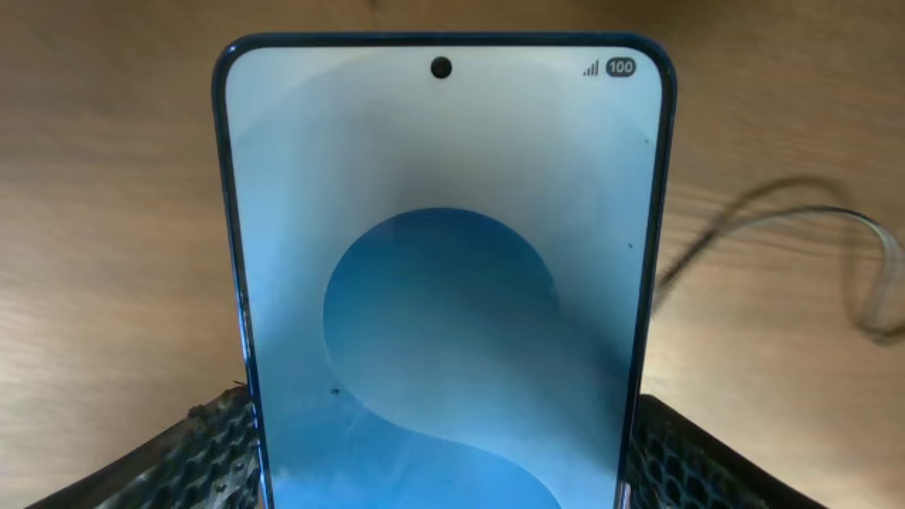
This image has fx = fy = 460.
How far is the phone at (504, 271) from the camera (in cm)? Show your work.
Physical span ≈ 7.5 cm
Endpoints: (235, 271), (652, 271)
Span in the image = 652 − 235 = 417 px
Distance = focal length × physical span / span in the image = 460 × 7.5 / 417 = 8.3 cm
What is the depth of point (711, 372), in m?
0.343
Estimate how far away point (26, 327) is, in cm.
21.8
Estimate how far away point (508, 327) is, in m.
0.085
